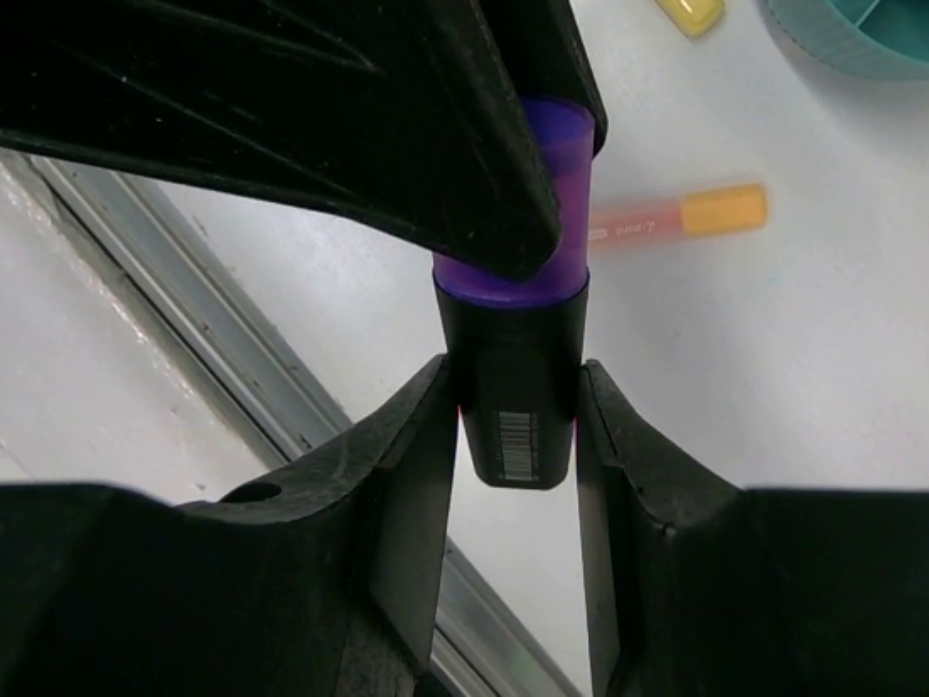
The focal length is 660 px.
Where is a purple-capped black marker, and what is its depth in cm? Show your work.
Pixel: (515, 333)
Opposite edges: (438, 290), (586, 296)
Size in pixels = sqrt((586 - 438)^2 + (296 - 290)^2) = 148 px
True size: about 2.6 cm
Depth = focal length * true size / size in pixels = 660 * 2.6 / 148 = 11.6 cm
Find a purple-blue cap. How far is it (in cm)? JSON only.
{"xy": [563, 127], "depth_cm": 9.5}
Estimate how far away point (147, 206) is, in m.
0.396
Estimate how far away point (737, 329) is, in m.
0.379
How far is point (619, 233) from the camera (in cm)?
36.1
